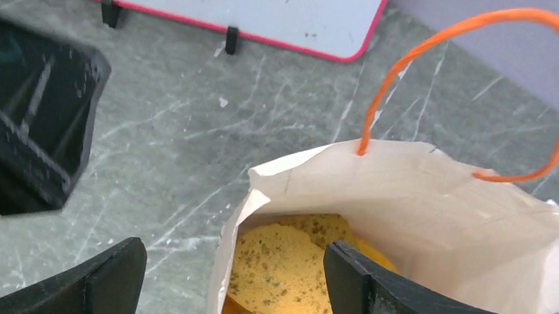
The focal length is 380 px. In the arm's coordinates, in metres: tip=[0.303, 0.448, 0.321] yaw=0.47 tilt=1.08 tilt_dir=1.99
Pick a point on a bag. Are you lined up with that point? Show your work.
Bag: at (488, 245)
Spot straight below the gripper: (218, 269)
Offset right in the image ≈ 0.198 m
Offset up in the image ≈ 0.014 m
Image right, in the arm's axes = (cos(yaw), sin(yaw)) = (cos(0.47), sin(0.47)) = (0.892, 0.453)
Image up, in the arm's axes = (-sin(yaw), cos(yaw)) = (-0.453, 0.892)
Move = offset right × image right + offset up × image up = 0.198 × (0.892, 0.453) + 0.014 × (-0.453, 0.892) = (0.170, 0.102) m
Goal = tip + move = (0.303, 0.448) + (0.170, 0.102) = (0.473, 0.550) m
Distance to move = √(0.170² + 0.102²) = 0.198 m
Lined up (within 0.02 m)? 0.198 ≥ 0.02, so no
